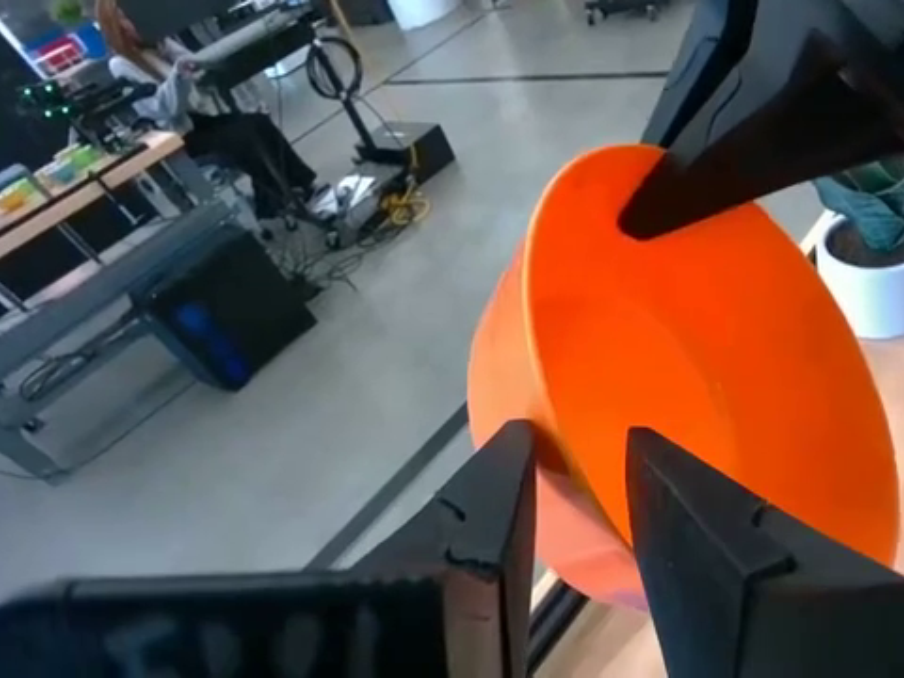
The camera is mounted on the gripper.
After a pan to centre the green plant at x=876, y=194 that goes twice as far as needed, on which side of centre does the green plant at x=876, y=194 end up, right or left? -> left
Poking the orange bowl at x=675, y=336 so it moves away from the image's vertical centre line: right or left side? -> left
